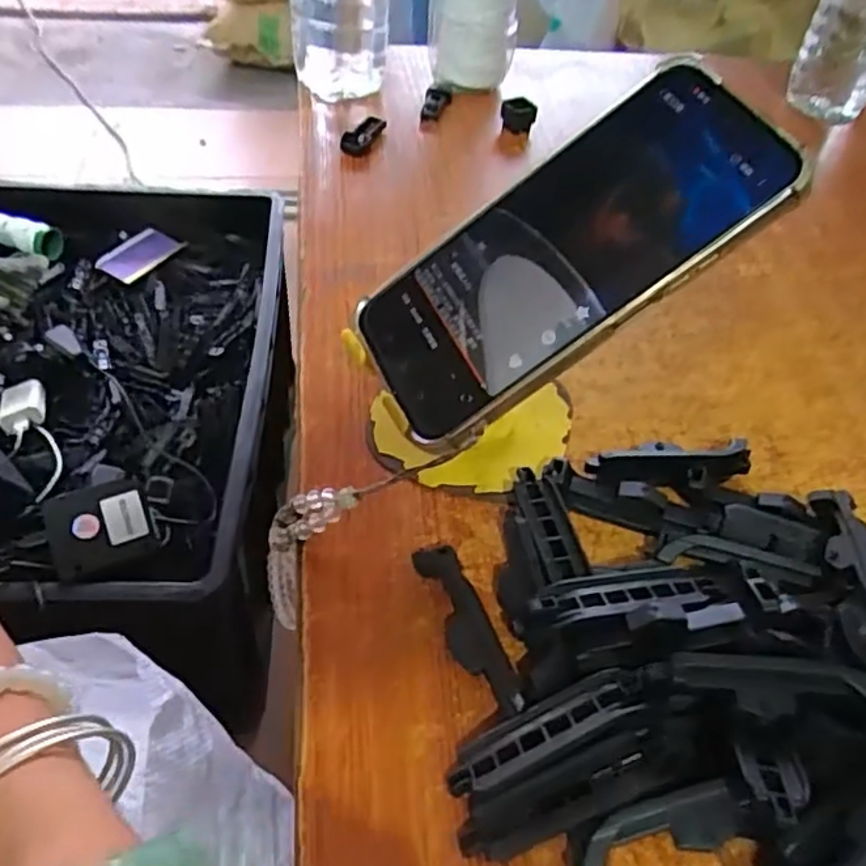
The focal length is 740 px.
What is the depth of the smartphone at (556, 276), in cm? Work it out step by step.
Opposite edges: (387, 388), (757, 113)
Real size parallel to the image plane ≈ 17.7 cm
Size in pixels = √((757 − 387)² + (388 − 113)²) = 461 px
Depth = focal length × real size ÷ size in pixels = 740 × 17.7 ÷ 461 = 28.4 cm
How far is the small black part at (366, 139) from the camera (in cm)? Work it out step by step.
Opposite edges: (374, 116), (347, 155)
Real size parallel to the image plane ≈ 3.2 cm
Size in pixels = √((374 − 347)² + (155 − 116)²) = 47 px
Depth = focal length × real size ÷ size in pixels = 740 × 3.2 ÷ 47 = 50.4 cm
